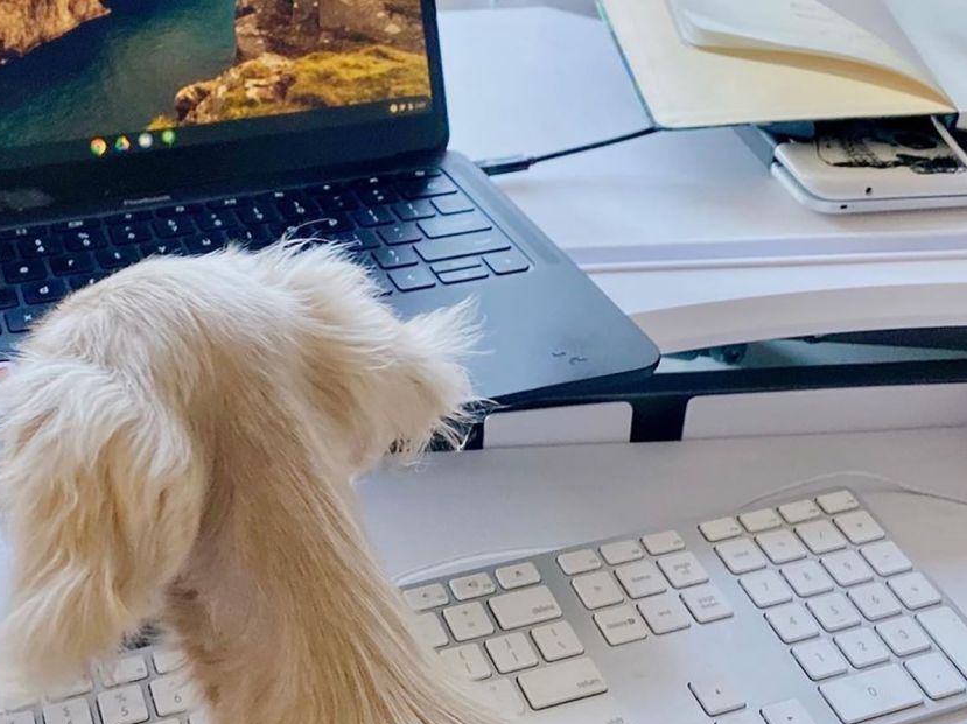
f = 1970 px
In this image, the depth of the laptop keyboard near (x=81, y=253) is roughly 82.0cm.
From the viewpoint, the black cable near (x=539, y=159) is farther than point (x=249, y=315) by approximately 32.3cm.
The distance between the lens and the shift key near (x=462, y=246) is 84.1cm.
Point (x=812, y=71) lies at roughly 94.4cm from the camera.
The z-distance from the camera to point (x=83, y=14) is 83.4cm.
